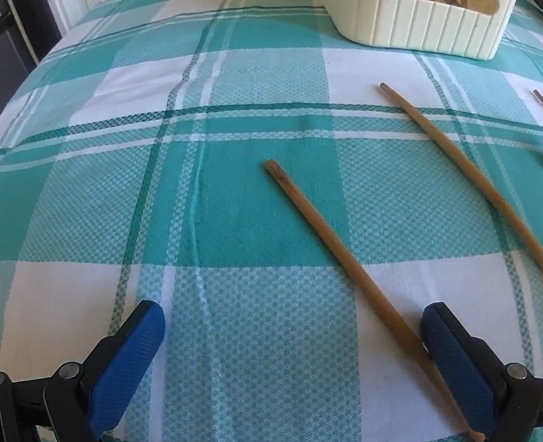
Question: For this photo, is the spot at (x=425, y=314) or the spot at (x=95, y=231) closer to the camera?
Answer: The spot at (x=425, y=314).

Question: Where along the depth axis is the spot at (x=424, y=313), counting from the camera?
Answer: 10.0 cm.

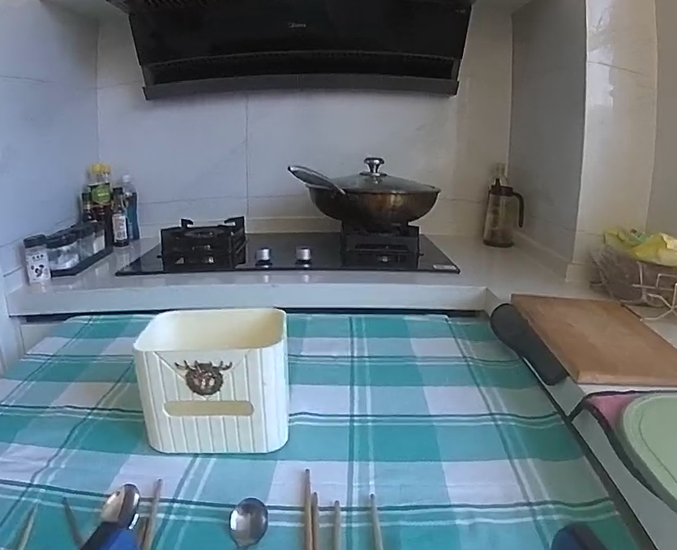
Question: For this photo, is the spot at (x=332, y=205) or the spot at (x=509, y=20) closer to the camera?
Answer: The spot at (x=332, y=205).

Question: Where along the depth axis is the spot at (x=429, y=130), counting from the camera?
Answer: 143.3 cm.

